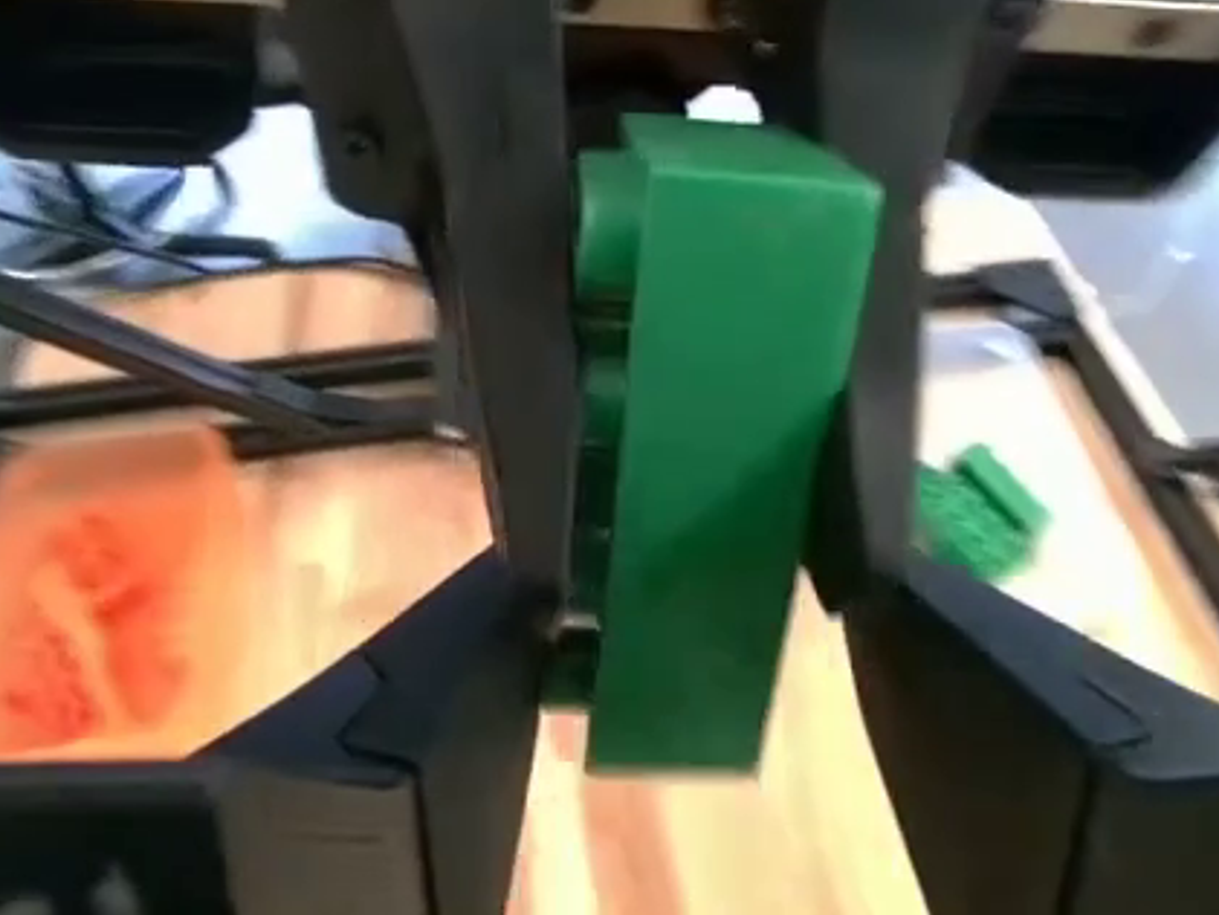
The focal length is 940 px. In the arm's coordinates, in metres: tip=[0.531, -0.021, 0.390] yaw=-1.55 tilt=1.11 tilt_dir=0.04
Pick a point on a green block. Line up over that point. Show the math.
Green block: at (728, 212)
Where the gripper would land: (704, 564)
Error right in the picture ≈ 0.002 m
Error up in the picture ≈ 0.007 m
Picture right, in the arm's axes = (cos(yaw), sin(yaw)) = (cos(-1.55), sin(-1.55)) = (0.021, -1.000)
Picture up, in the arm's axes = (-sin(yaw), cos(yaw)) = (1.000, 0.021)
Move = error right × picture right + error up × picture up = 0.002 × (0.021, -1.000) + 0.007 × (1.000, 0.021) = (0.007, -0.002) m
Goal = tip + move = (0.531, -0.021) + (0.007, -0.002) = (0.538, -0.023) m
Distance to move = √(0.007² + (-0.002)²) = 0.007 m
Lined up before moving (within 0.02 m)? 0.007 < 0.02, so yes
